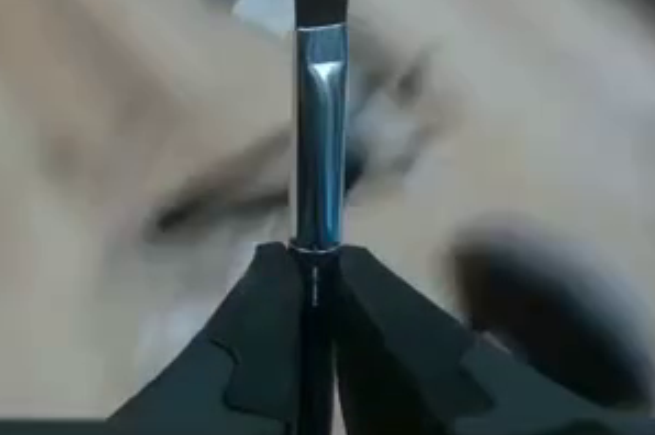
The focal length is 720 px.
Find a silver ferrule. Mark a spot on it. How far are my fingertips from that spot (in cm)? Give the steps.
Where the fingertips would meet: pixel (316, 271), depth: about 10.9 cm
Silver ferrule: pixel (319, 42), depth: about 10.1 cm
Ahead = object depth - fingertip depth = 10.1 - 10.9 = -0.8 cm
Right of the fingertips: about 0.0 cm
Down from the fingertips: about -3.4 cm
Distance = sqrt(ahead^2 + right^2 + down^2) = sqrt((-0.8)^2 + 0.0^2 + (-3.4)^2) = 3.5 cm
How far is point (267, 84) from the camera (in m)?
0.36
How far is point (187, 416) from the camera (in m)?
0.06
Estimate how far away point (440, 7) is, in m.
0.42
